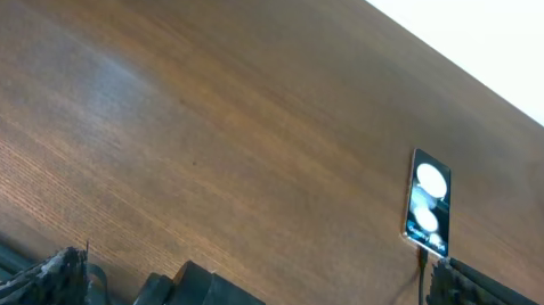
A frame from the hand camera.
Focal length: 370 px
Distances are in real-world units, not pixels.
Operator: So how far is the point at <324, 44> from the point at <131, 159>? Reply in plain English.
Robot: roughly 397 mm
Operator: Depth check: is the point at <518, 25> in front of the point at <131, 159> from the camera's point of view?
Robot: No.
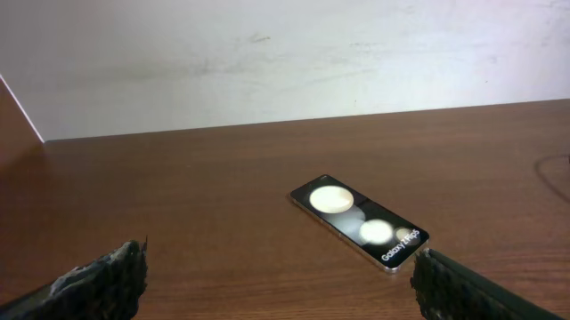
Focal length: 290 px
Operator: So how far is the point at <245, 85> from the point at <316, 125>? Reply in plain English.
Robot: roughly 167 mm
Operator: Depth check: is the point at <305, 42> in front of the point at <77, 204> from the camera's point of view?
Robot: No.
